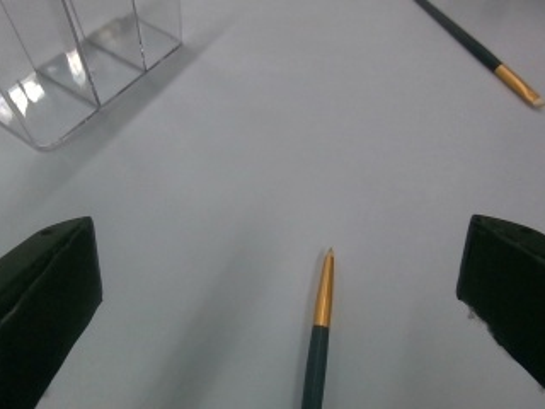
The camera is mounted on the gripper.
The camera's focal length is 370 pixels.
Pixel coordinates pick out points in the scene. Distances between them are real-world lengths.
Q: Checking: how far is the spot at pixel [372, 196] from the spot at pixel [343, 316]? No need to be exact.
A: It's about 0.07 meters.
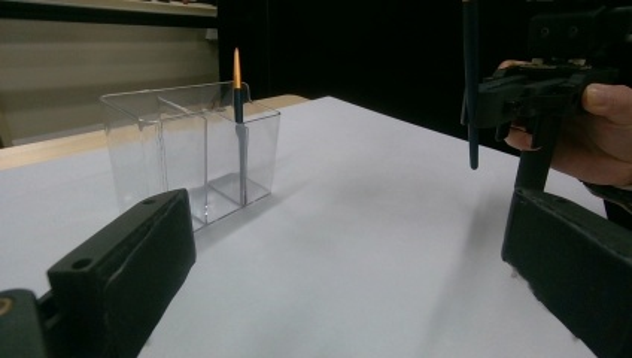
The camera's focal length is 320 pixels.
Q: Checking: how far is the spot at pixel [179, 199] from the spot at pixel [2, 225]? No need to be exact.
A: It's about 0.25 meters.
